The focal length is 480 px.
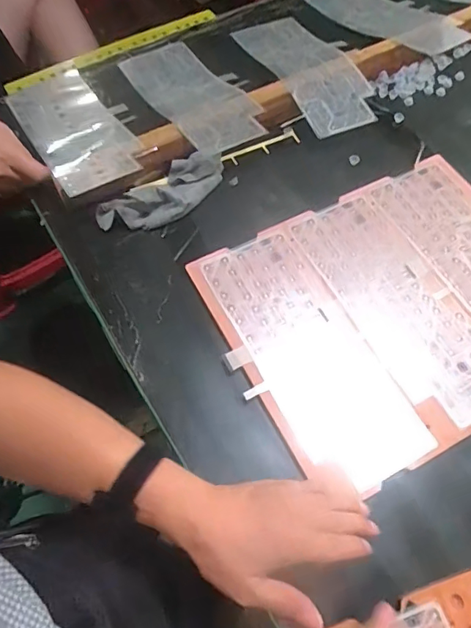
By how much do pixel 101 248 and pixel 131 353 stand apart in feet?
0.511

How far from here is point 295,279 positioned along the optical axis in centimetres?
55.9

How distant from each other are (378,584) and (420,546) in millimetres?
51

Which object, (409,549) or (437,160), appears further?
(437,160)

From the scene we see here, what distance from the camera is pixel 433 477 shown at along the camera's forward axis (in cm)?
45.5

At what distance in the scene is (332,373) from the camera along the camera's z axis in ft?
1.640

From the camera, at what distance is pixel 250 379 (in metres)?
0.505

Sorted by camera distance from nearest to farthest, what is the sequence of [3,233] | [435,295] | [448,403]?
[448,403] < [435,295] < [3,233]

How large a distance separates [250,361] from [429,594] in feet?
0.864

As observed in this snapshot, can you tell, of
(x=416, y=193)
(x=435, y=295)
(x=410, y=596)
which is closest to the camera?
(x=410, y=596)

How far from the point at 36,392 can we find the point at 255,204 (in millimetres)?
377

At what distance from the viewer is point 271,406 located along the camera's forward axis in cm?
48.8

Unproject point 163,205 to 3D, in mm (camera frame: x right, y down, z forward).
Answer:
(-92, -137, 602)

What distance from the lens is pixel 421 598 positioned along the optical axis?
410 millimetres

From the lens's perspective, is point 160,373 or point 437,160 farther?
point 437,160

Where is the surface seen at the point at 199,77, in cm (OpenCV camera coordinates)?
(-5.8, -37.9, 76.2)

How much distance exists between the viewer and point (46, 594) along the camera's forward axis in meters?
0.363

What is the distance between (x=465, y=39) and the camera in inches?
29.01

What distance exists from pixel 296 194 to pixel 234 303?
19.4cm

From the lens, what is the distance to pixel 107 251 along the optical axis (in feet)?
1.962

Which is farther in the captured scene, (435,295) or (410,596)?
(435,295)

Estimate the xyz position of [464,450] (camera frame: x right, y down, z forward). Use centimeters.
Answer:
(22.5, 13.4, 46.6)

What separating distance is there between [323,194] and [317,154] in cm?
5.7
